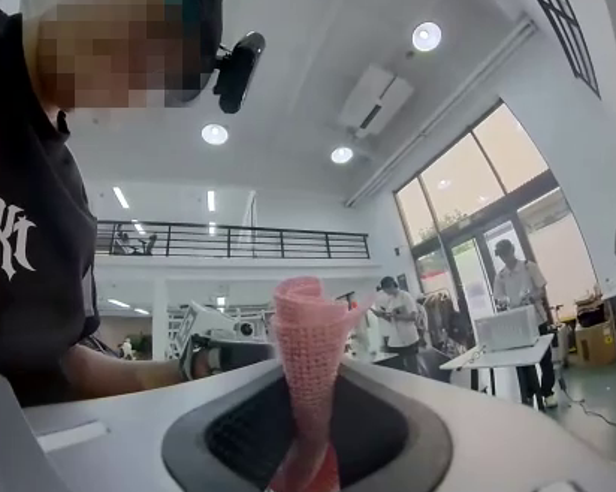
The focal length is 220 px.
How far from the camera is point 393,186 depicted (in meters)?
5.613

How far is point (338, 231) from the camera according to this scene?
620.1cm

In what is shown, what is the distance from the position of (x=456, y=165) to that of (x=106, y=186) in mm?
9012

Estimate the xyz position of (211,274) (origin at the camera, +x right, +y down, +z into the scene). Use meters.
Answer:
(-1.950, 0.575, 4.365)

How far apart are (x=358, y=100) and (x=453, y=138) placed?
229.7cm

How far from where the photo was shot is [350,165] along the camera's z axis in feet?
20.562

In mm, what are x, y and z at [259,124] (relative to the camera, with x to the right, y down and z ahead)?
(-1186, -2937, 5039)

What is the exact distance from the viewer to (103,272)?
11.666 feet

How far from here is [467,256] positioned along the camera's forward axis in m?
3.988

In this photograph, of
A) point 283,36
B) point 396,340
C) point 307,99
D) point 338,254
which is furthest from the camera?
point 338,254

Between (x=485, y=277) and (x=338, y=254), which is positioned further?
(x=338, y=254)

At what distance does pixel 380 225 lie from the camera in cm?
595.1

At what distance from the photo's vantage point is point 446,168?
4450 mm

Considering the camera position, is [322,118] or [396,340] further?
[322,118]

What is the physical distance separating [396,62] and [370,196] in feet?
11.394

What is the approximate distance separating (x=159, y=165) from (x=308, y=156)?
406.6 cm

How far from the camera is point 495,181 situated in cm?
342.4

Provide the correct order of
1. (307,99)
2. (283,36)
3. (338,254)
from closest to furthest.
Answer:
(283,36) → (307,99) → (338,254)

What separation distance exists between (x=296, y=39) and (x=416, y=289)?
19.221ft

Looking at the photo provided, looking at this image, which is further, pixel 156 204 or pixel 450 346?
pixel 156 204

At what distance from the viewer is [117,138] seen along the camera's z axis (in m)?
4.314

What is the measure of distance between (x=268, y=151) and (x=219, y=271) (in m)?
3.361

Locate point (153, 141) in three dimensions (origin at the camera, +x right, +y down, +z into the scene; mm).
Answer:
(-3823, -2575, 4667)
